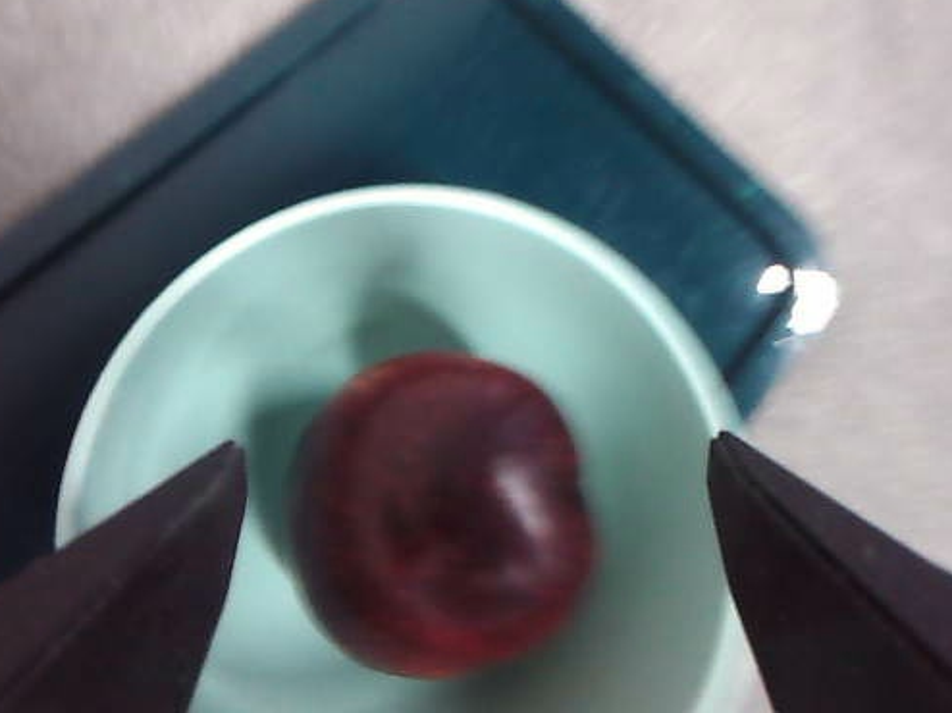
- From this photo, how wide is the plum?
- A grasp on the plum requires a jaw opening of about 56 mm.
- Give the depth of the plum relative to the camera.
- The depth at the plum is 157 mm.
